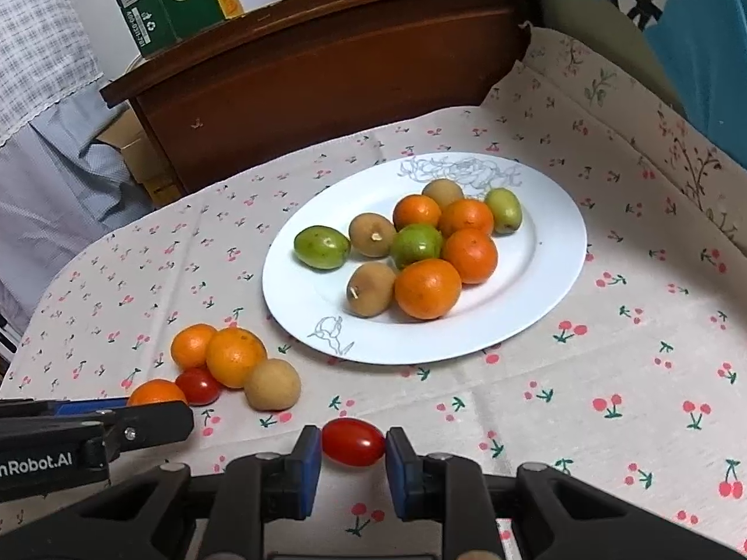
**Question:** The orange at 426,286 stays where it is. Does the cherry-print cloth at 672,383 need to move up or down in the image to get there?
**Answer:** Up.

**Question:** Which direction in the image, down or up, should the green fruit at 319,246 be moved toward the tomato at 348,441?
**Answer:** Down.

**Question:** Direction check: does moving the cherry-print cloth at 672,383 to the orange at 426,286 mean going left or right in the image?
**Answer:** Left.

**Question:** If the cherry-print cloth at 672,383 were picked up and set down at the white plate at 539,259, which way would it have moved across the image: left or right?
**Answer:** Left.

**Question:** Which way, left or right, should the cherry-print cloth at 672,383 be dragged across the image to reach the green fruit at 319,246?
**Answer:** Left.

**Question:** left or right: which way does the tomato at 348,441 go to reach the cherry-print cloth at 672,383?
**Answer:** Right.

